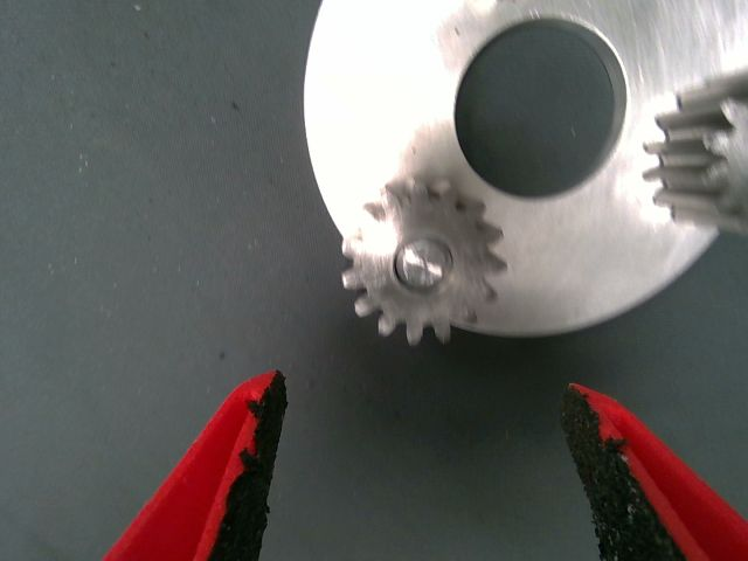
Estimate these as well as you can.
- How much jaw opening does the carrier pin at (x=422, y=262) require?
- around 1.4 cm
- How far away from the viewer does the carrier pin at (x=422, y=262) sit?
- around 11.3 cm
